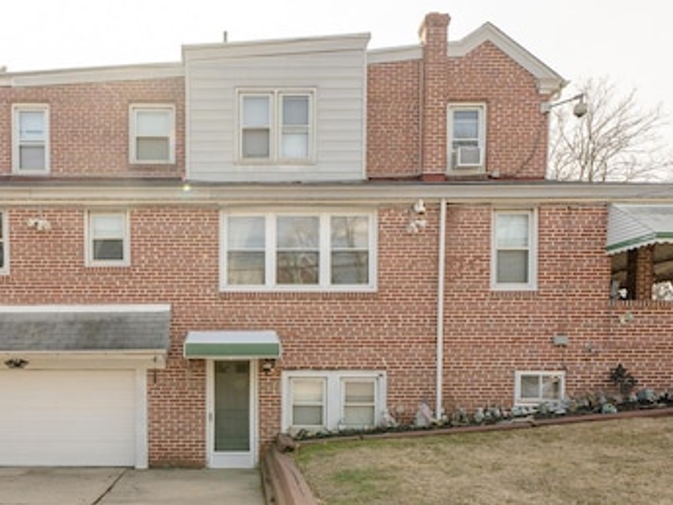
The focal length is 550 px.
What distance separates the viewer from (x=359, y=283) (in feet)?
35.0

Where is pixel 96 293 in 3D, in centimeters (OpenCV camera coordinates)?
(-451, 76, 970)

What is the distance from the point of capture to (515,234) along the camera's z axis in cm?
1129

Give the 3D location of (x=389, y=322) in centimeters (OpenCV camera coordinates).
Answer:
(91, 133, 1061)

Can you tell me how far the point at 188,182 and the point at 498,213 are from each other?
5977mm

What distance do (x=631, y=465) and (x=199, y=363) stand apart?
6.62 m

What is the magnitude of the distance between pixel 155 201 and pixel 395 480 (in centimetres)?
632

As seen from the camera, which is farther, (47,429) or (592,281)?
(592,281)

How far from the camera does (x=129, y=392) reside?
32.0ft

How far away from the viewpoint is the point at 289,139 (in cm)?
1166

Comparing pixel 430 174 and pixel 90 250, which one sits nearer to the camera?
pixel 90 250

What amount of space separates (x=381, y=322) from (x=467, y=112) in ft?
18.7

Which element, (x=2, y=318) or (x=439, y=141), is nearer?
(x=2, y=318)

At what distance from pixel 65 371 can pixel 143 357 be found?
5.37 ft

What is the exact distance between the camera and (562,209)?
11303mm

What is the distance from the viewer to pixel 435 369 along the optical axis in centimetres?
1069

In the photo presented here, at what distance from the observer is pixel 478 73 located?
13.5 m

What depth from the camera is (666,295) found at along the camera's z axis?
80.8 ft

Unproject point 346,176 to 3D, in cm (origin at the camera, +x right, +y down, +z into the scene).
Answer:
(11, -154, 1167)

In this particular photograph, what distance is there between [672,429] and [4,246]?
38.3 ft

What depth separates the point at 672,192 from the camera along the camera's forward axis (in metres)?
11.5
